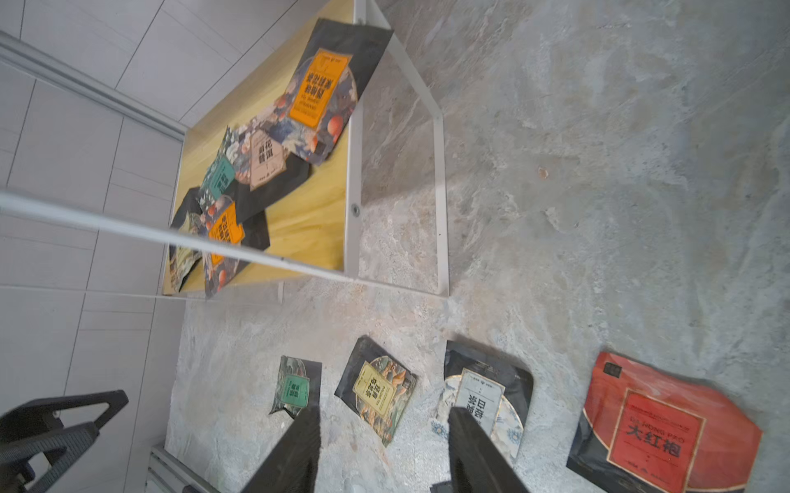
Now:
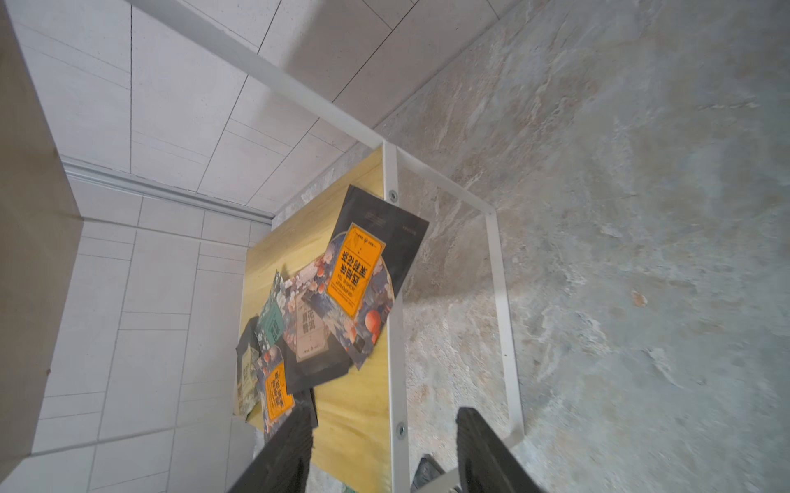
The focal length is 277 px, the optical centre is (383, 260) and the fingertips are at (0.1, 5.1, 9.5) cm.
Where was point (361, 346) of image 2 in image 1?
[322, 150]
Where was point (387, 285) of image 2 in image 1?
[351, 90]
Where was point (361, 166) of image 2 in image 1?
[330, 5]
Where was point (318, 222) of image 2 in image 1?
[279, 71]
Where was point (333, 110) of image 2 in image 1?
out of view
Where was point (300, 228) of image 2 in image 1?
[258, 82]
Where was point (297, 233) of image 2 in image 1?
[254, 89]
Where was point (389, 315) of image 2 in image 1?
[351, 116]
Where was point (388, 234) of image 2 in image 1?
[355, 48]
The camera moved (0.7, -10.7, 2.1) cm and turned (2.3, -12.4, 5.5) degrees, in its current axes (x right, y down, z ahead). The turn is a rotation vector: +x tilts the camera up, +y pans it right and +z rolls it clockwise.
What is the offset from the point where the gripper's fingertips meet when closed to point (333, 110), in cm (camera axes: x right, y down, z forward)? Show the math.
In image 1: out of view, so can't triangulate
Depth by eye ≈ 15.8 cm
Right of the camera ≈ -2.9 cm
Down from the camera ≈ -8.0 cm
From the fingertips = (right, down, depth) − fingertips = (-2.9, -8.0, 15.8) − (0.1, 5.1, 9.5) = (-3.0, -13.1, 6.3) cm
Would closing now pinch that exact spot? no
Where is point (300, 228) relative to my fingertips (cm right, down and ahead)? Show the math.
In image 1: (258, 82)
Lens distortion: small, but non-square pixels can throw off triangulation
Depth by eye ≈ 27.2 cm
Right of the camera ≈ -8.1 cm
Down from the camera ≈ -3.0 cm
From the fingertips = (right, down, depth) − fingertips = (-8.1, -3.0, 27.2) − (0.1, 5.1, 9.5) = (-8.2, -8.1, 17.7) cm
Would closing now pinch that exact spot? no
